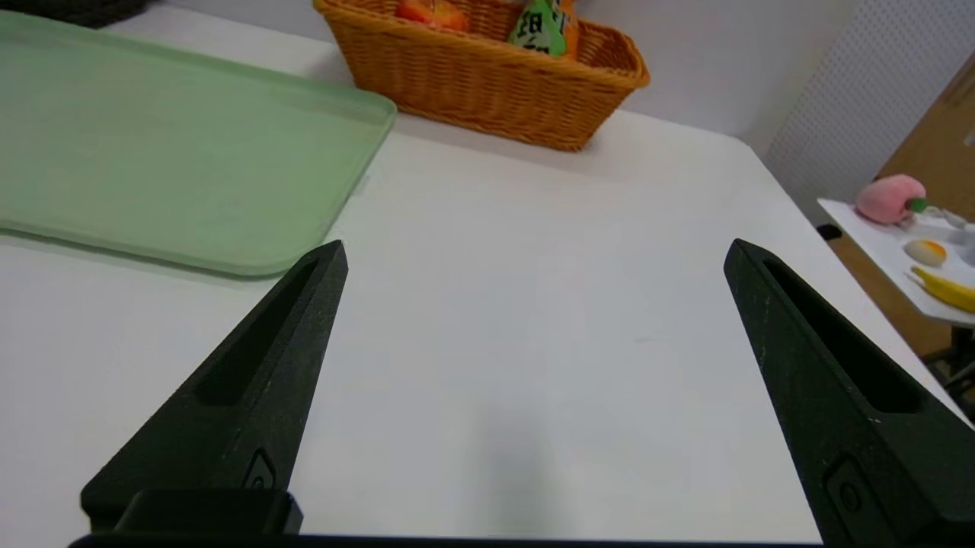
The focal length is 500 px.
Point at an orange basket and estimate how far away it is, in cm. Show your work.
Pixel: (488, 76)
Opposite edges: (329, 26), (625, 97)
Size in the image = sqrt((625 - 329)^2 + (97 - 26)^2) = 304 px
Actual size: about 25.3 cm
Depth = focal length * actual size / size in the image = 500 * 25.3 / 304 = 41.6 cm
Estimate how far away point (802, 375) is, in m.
0.095
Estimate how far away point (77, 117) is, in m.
0.343
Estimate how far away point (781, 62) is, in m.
0.575
